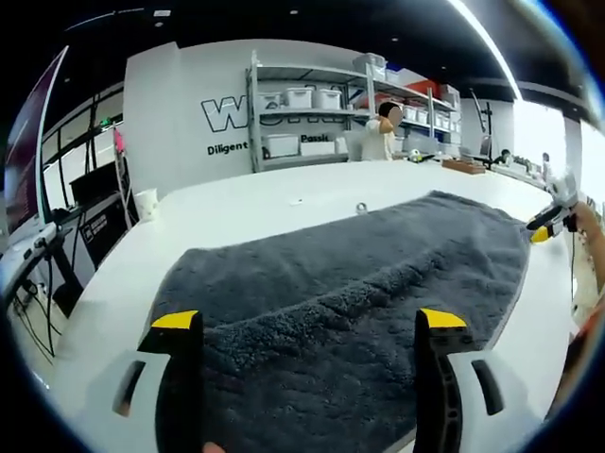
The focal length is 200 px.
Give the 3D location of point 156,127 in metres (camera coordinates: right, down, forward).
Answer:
(-1.903, -1.248, 1.787)

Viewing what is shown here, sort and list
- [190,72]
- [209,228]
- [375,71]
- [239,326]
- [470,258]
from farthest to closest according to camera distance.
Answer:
[375,71] → [190,72] → [209,228] → [470,258] → [239,326]

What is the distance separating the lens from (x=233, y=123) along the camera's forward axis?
2.26m

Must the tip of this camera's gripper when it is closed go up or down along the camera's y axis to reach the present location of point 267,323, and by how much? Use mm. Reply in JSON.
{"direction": "down", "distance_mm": 22}

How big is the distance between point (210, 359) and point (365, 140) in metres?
2.08

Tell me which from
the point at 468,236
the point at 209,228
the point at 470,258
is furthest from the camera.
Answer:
the point at 209,228

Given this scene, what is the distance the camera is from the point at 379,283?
172 millimetres

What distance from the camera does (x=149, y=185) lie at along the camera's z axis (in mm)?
1990

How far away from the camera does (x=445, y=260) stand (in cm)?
20.5

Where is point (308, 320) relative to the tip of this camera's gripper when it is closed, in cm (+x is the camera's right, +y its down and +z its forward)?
(0.5, 2.3, 1.8)

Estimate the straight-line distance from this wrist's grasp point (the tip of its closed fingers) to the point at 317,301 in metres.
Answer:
0.04

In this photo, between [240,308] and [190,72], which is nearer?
[240,308]

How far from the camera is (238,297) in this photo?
0.610 ft

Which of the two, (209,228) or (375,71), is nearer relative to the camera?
(209,228)

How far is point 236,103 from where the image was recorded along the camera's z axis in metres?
2.17

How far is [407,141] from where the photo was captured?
9.102 ft

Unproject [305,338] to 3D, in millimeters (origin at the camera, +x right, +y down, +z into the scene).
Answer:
(0, 87, 137)

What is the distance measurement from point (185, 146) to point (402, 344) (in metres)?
2.78

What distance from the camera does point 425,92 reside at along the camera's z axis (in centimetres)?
338.5

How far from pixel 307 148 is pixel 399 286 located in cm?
242.4

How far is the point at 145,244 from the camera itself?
1.047ft

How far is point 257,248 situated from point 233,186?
544mm

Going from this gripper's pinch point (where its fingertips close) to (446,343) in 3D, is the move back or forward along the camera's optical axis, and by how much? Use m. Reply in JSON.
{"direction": "back", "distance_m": 0.067}

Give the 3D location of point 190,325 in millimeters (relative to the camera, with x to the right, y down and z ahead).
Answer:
(-61, 53, 84)

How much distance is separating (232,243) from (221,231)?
0.06 m

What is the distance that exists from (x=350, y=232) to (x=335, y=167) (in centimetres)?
73.4

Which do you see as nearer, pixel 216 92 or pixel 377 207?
pixel 377 207
